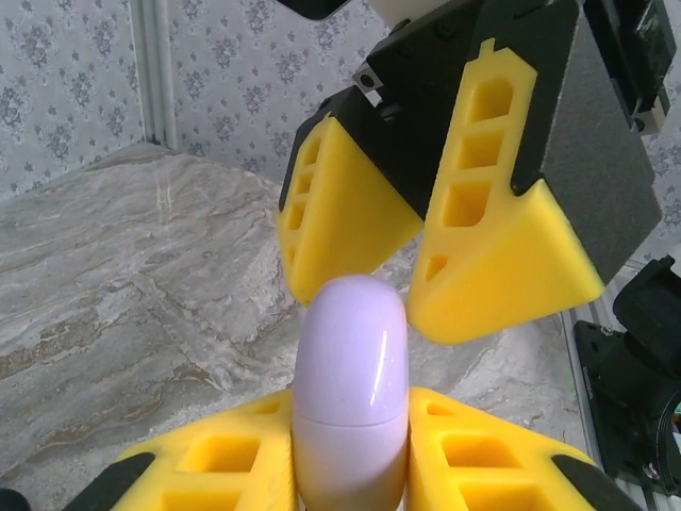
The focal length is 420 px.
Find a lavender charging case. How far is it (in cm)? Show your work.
Pixel: (351, 373)
Endpoints: (293, 393), (408, 393)
Span in pixels = 408 - 293 = 115 px
Real span ≈ 1.9 cm
Depth = focal length · real span / span in pixels = 420 · 1.9 / 115 = 6.9 cm
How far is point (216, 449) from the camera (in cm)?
6.8
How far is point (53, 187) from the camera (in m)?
0.574
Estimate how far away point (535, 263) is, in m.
0.082
